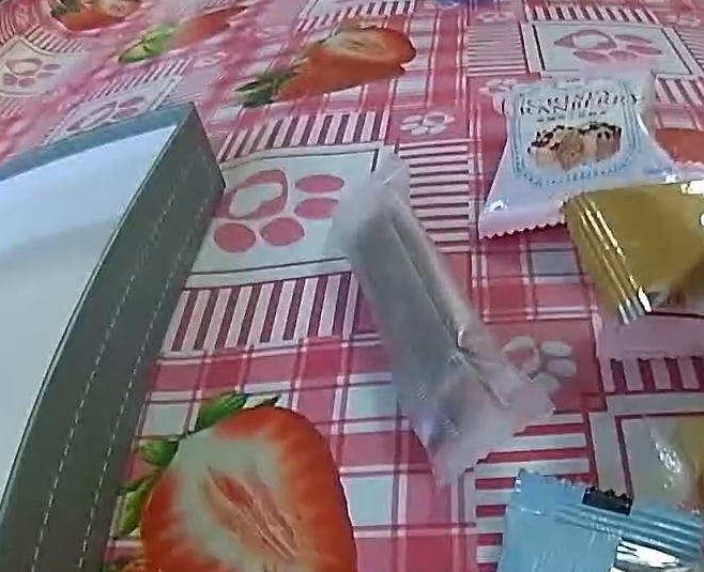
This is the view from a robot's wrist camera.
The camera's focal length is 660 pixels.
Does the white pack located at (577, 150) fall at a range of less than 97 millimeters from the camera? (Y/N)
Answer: N
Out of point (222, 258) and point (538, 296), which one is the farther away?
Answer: point (222, 258)
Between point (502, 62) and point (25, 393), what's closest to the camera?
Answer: point (25, 393)
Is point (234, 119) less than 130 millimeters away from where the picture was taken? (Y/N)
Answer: N
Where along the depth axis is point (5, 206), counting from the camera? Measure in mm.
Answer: 235
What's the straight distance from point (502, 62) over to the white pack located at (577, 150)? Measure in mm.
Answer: 118
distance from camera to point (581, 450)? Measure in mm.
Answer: 126
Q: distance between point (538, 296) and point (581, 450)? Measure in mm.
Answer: 47
